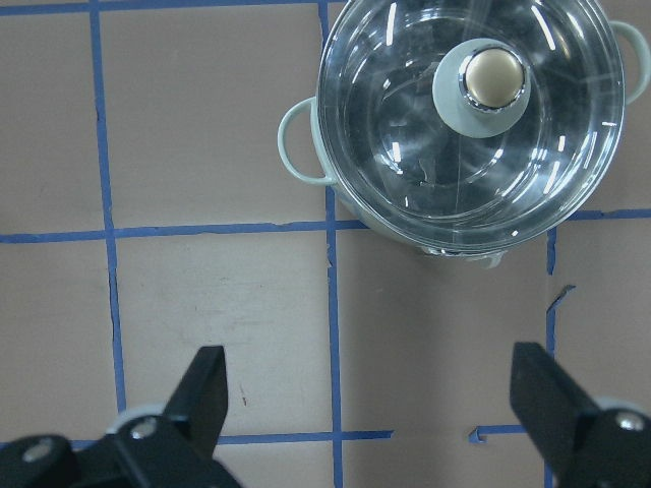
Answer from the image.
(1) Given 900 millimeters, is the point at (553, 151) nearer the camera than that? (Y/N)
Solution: Y.
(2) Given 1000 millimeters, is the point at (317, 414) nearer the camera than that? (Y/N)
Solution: Y.
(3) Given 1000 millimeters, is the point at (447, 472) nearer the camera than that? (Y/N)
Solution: Y.
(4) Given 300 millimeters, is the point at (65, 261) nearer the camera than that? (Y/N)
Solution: N.
